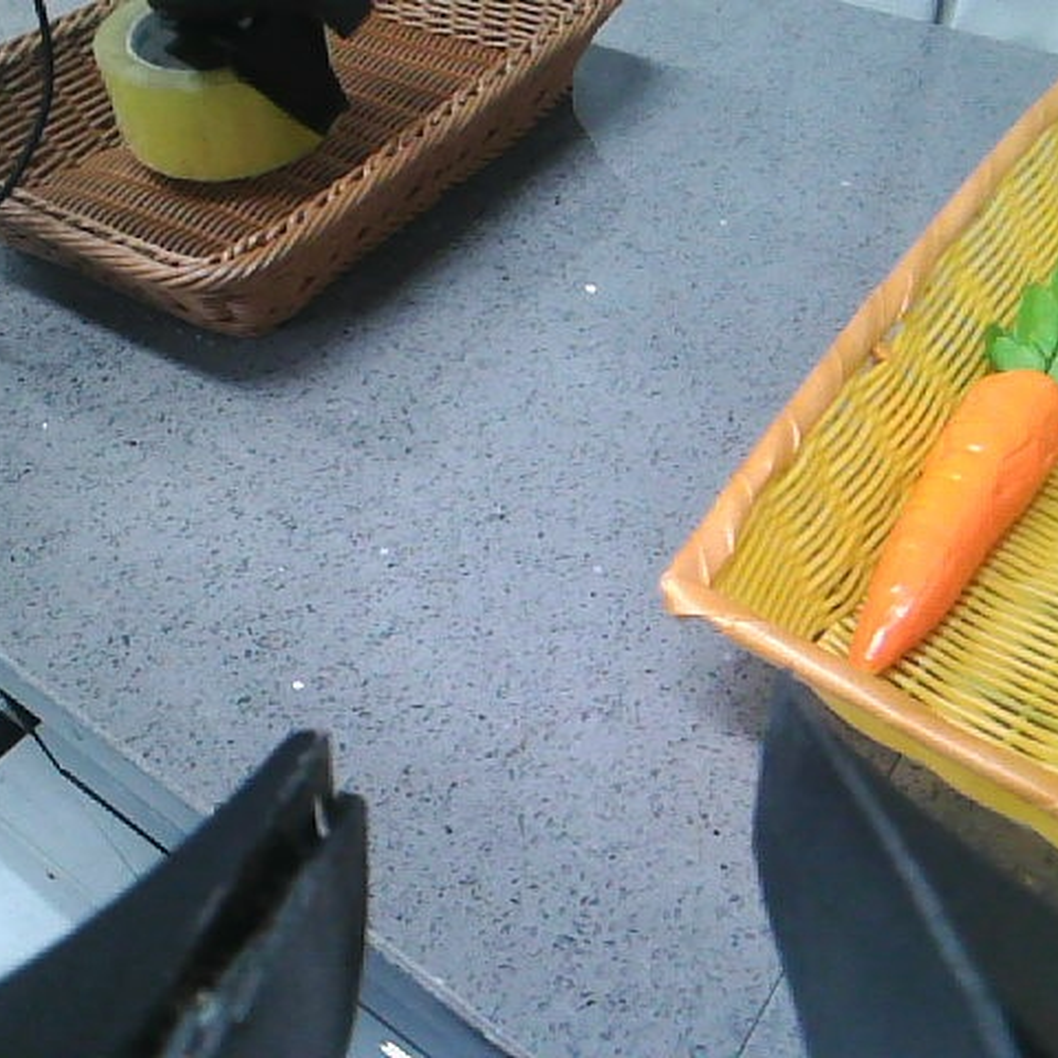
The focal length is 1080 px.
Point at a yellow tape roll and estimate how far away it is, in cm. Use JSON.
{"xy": [192, 122], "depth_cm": 50.8}
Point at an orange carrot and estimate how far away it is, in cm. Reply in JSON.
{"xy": [995, 452], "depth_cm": 37.1}
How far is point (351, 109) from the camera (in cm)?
60.4
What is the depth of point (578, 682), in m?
0.364
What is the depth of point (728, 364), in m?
0.470
